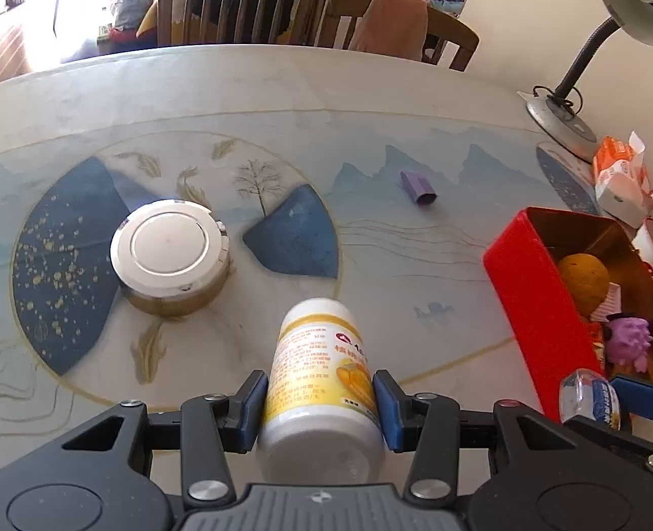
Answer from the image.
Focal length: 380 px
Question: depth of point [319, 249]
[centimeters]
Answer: about 27.0 centimeters

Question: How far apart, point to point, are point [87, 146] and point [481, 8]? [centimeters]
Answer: about 111.5 centimeters

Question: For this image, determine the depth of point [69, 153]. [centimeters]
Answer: about 26.7 centimeters

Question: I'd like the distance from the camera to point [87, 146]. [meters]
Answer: about 0.277 meters

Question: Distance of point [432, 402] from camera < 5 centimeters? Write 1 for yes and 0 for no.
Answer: 0

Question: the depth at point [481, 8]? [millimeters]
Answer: about 869 millimeters

